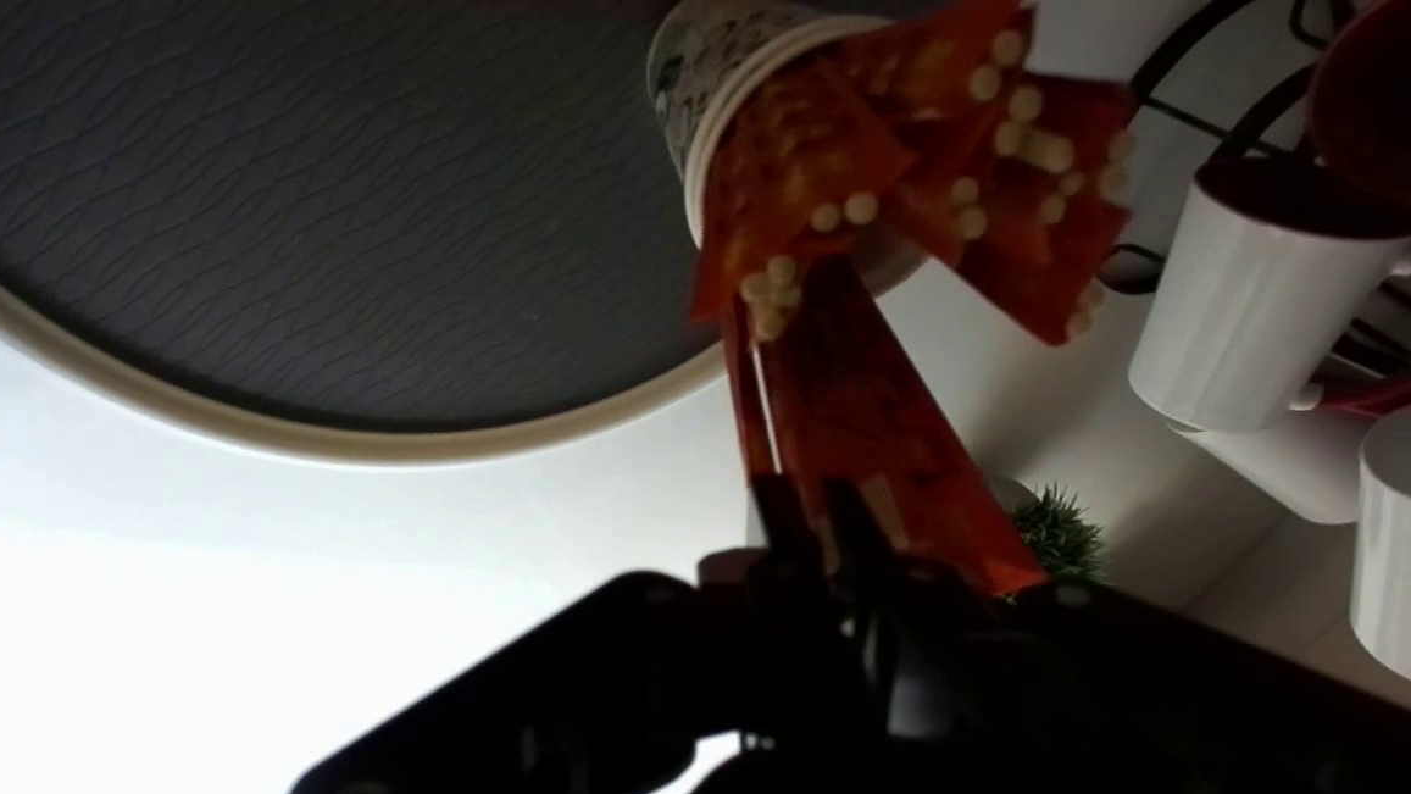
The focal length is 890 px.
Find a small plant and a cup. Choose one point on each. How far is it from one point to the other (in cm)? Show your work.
Small plant: at (1056, 532), depth ~ 59.2 cm
Cup: at (1290, 245), depth ~ 37.2 cm
Offset in the image plane ~ 14.1 cm
Depth offset = 59.2 - 37.2 = 22.0 cm
Straight-line distance = sqrt(offset in the image plane**2 + depth offset**2) = sqrt(14.1**2 + 22.0**2) = 26.1 cm
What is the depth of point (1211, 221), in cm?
39.4
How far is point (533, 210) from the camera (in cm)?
36.6
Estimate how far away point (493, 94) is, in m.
0.33
